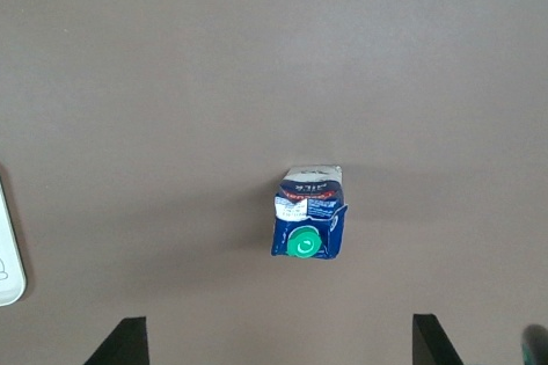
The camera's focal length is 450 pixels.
Is the gap between the fingertips and the milk at pixel x=307, y=213 smaller than 8 inches? Answer in JSON. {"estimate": false}
